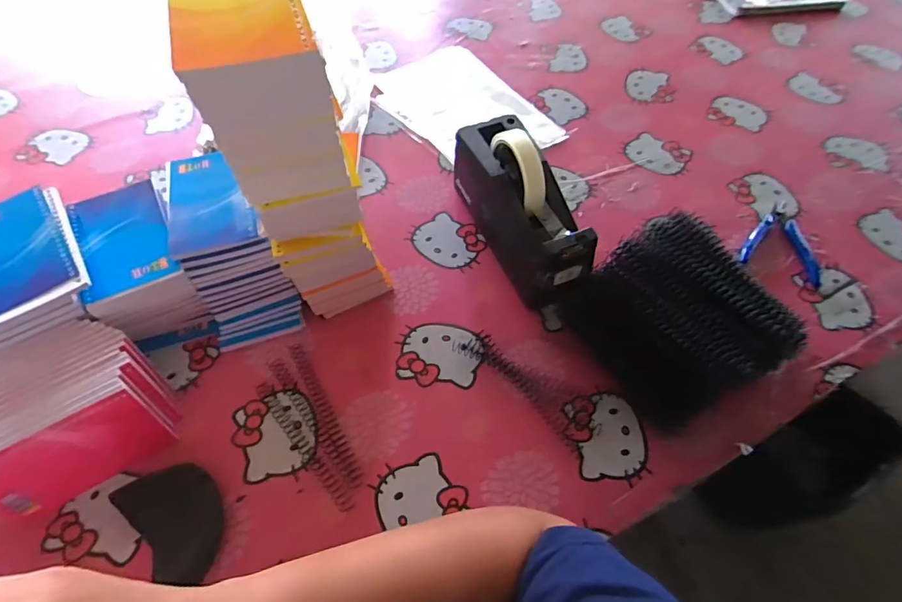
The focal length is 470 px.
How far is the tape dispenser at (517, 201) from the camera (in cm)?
50.8
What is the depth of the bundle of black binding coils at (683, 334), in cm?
44.9
